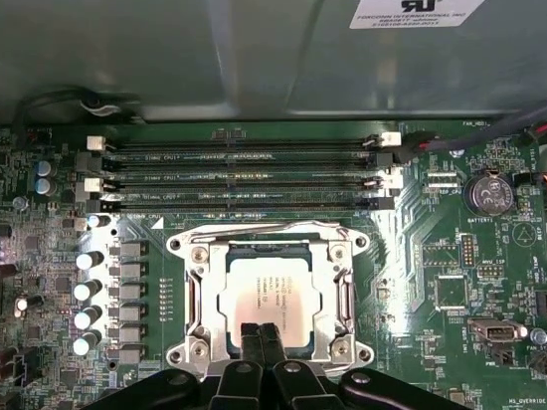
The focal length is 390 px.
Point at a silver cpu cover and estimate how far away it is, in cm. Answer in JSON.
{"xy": [288, 281], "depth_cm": 19.0}
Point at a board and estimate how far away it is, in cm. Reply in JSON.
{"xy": [441, 266], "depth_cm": 19.8}
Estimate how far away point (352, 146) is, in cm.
20.2
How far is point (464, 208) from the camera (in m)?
0.20
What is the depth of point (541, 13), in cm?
10.2
